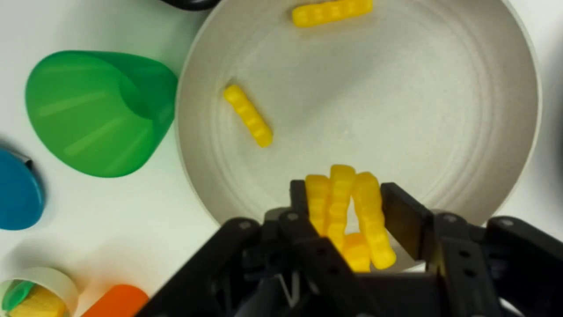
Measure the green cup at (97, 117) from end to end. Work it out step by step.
Actual size ≈ 7.8 cm
Edges: (92, 174), (105, 51)
Apparent size = √((105 − 92)² + (174 − 51)²) = 124 px
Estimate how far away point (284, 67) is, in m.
0.24
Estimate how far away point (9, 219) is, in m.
0.32
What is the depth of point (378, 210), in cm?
15.7
